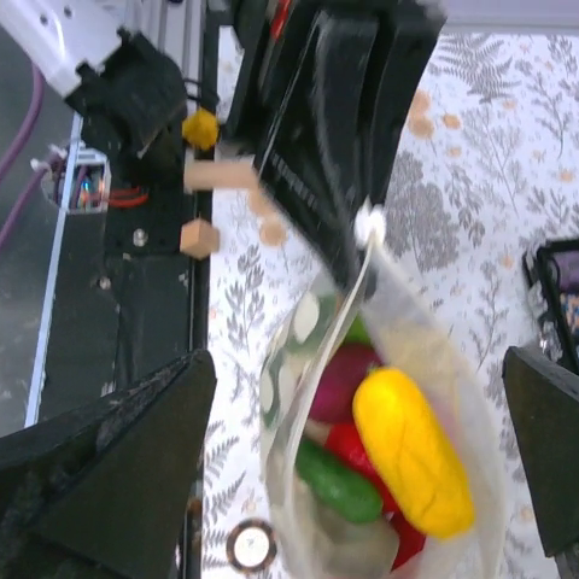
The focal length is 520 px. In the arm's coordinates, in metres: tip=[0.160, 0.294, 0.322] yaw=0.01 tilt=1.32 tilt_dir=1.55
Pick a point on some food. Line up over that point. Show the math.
Food: pixel (403, 437)
Spot straight below the gripper: (330, 464)
Error right in the picture: about 0.040 m
Error up in the picture: about 0.008 m
Picture right, in the arm's axes = (cos(yaw), sin(yaw)) = (cos(0.01), sin(0.01)) = (1.000, 0.010)
Picture up, in the arm's axes = (-sin(yaw), cos(yaw)) = (-0.010, 1.000)
Move = error right * picture right + error up * picture up = 0.040 * (1.000, 0.010) + 0.008 * (-0.010, 1.000) = (0.040, 0.008) m
Goal = tip + move = (0.160, 0.294) + (0.040, 0.008) = (0.200, 0.302) m
Length of the move = sqrt(0.040^2 + 0.008^2) = 0.041 m
Lined up to begin with (within 0.02 m)? 0.041 >= 0.02, so no
